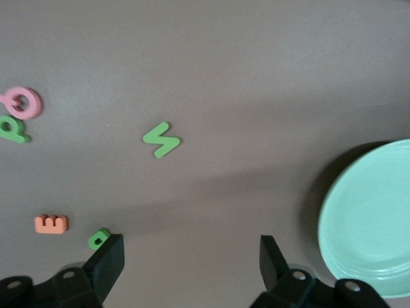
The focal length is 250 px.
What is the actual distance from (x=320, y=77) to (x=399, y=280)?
276 millimetres

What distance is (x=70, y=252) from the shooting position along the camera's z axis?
302mm

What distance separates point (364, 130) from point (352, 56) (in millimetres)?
84

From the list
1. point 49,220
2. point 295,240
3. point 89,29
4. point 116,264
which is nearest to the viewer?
point 116,264

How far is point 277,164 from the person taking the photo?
29.1 centimetres

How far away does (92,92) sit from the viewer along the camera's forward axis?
264 millimetres

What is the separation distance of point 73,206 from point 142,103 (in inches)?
5.75

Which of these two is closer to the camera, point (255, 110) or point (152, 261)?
point (255, 110)

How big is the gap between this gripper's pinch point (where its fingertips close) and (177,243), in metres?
0.151

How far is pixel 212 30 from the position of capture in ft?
0.843

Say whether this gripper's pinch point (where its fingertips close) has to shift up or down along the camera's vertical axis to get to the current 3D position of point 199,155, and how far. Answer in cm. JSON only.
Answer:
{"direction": "up", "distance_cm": 6.3}

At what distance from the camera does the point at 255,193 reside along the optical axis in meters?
0.298

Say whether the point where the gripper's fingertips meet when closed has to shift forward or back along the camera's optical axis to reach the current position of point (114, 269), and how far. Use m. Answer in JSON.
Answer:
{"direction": "back", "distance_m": 0.027}

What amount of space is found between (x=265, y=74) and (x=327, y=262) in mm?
228

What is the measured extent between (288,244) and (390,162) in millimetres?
156

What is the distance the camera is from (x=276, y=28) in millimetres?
259

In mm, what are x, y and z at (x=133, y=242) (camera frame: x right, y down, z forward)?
(-91, 105, 303)

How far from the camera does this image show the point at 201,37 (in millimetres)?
258

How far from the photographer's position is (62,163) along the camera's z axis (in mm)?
279

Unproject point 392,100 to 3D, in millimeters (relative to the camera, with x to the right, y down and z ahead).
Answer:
(212, -65, 281)

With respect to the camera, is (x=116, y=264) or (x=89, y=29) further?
(x=89, y=29)

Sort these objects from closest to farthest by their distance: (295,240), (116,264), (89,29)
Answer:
(116,264)
(89,29)
(295,240)

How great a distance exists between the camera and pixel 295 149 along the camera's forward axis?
28.8cm

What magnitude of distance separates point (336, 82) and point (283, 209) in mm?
159

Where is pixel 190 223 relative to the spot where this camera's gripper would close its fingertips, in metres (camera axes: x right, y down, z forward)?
(-0.010, 0.020, 0.137)

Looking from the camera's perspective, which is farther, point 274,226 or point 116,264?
point 274,226

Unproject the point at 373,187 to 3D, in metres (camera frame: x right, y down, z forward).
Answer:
(0.201, 0.037, 0.298)
